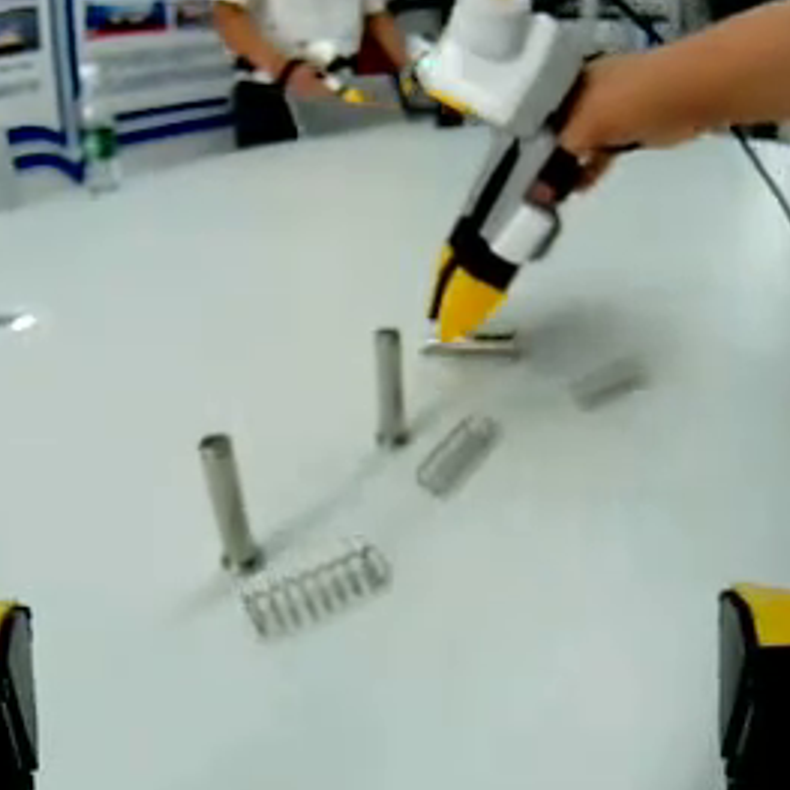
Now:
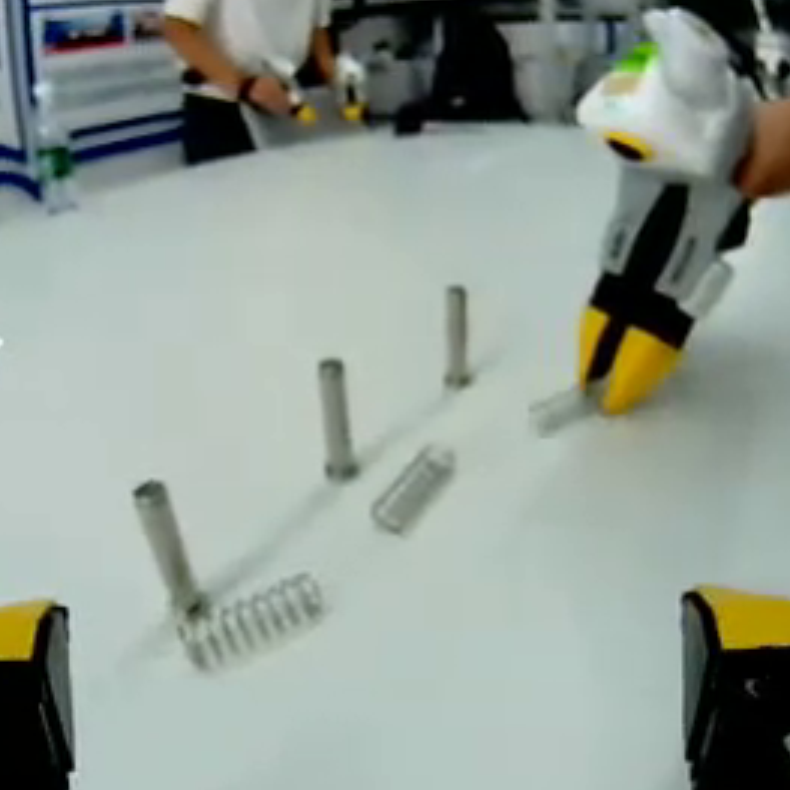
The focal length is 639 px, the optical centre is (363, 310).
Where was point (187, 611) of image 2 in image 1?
[242, 564]
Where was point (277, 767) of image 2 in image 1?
[328, 717]
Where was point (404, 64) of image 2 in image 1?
hidden
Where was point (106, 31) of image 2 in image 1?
[149, 17]
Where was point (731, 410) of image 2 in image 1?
[766, 396]
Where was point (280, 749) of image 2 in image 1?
[331, 700]
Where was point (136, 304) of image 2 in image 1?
[184, 280]
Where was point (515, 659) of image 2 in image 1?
[559, 619]
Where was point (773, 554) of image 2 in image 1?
out of view
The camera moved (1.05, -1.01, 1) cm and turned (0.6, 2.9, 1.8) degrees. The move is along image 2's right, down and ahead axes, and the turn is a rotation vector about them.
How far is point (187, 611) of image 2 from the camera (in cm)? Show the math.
Same point in image 1: (242, 564)
Lens distortion: too large to triangulate
Depth ≈ 21.1 cm
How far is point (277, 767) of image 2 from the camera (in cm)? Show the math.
Same point in image 1: (328, 717)
Lens distortion: too large to triangulate
Depth ≈ 15.3 cm
